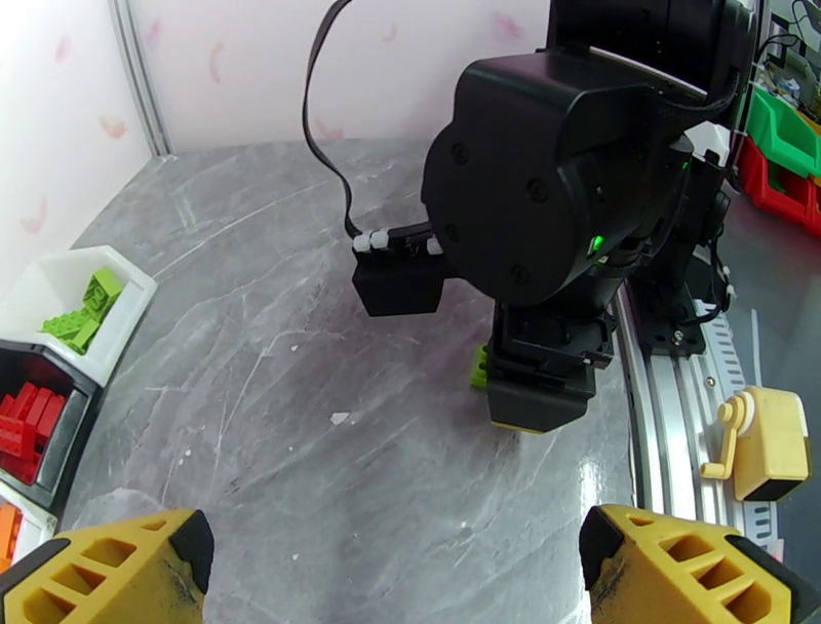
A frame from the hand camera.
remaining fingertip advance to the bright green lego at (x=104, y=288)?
Still 25.0 centimeters.
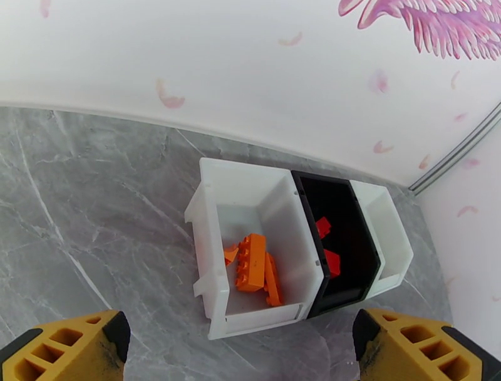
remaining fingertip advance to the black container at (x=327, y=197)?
Still 29.4 centimeters.
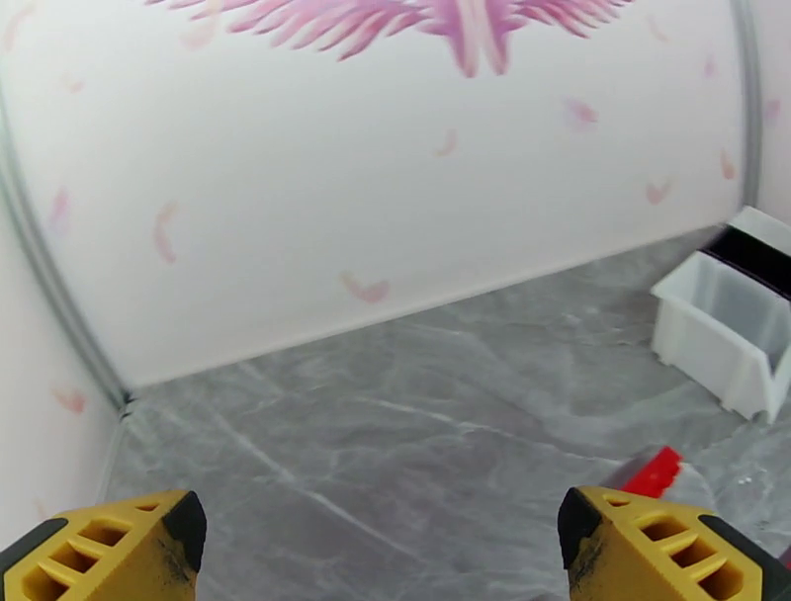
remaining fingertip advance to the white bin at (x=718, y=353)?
Still 17.4 centimeters.
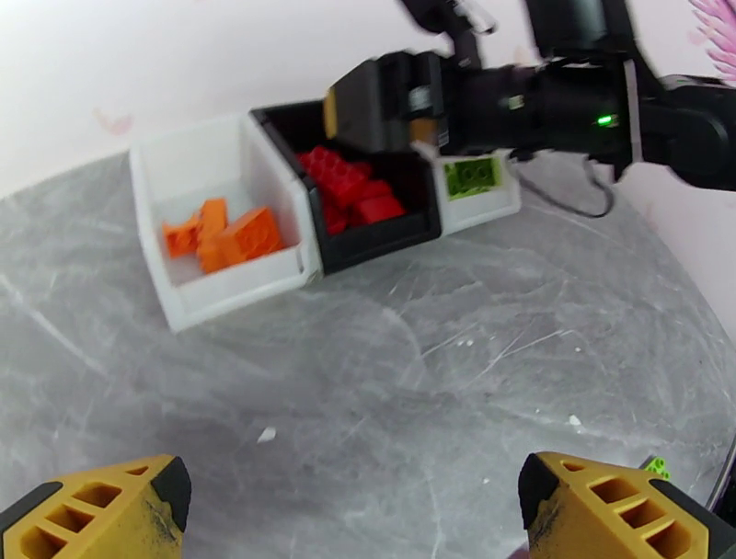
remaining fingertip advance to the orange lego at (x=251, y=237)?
Still 21.5 centimeters.
